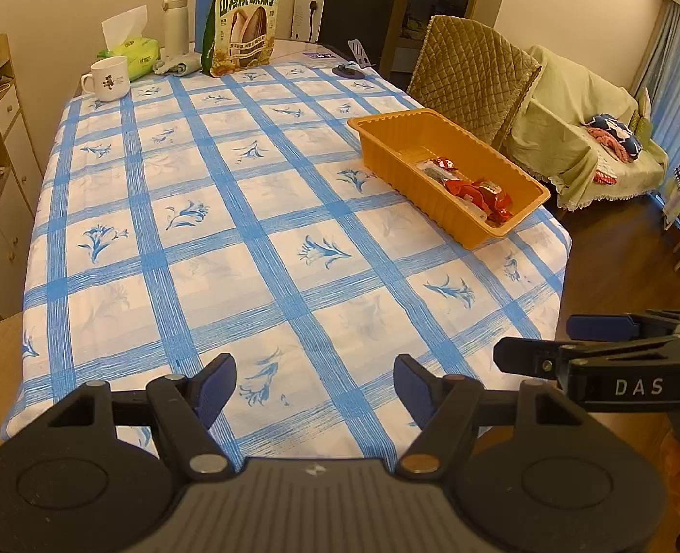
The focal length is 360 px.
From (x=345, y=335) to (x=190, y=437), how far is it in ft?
0.912

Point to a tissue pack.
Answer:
(133, 53)

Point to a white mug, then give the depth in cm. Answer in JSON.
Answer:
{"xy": [108, 79], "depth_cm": 53.5}

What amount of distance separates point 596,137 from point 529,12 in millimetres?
1146

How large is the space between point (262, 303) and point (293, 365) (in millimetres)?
72

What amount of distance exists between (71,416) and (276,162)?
0.479 metres

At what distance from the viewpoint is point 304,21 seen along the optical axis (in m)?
1.163

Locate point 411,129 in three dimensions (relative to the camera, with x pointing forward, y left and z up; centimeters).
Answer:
(58.1, -12.7, 25.3)

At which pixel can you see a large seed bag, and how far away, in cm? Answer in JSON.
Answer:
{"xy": [244, 26], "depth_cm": 64.9}

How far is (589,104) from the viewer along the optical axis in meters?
2.189

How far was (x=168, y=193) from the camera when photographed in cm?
42.4

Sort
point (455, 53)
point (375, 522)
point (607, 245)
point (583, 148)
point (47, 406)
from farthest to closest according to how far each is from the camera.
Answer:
point (607, 245), point (583, 148), point (455, 53), point (47, 406), point (375, 522)

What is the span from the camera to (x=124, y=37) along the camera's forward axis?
59.3 cm

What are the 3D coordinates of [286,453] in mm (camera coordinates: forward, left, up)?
(260, 40, -140)

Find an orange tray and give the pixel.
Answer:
(375, 133)

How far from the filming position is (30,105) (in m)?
0.951

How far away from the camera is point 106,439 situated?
57 mm

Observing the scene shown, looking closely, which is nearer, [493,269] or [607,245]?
[493,269]

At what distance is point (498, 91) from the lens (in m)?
0.944

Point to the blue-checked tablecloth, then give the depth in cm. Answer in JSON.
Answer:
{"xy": [208, 237], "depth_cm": 38.7}

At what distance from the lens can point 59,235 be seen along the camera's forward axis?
1.138 ft

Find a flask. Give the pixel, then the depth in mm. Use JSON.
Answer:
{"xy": [176, 24], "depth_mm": 707}

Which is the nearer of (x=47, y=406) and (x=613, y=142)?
(x=47, y=406)
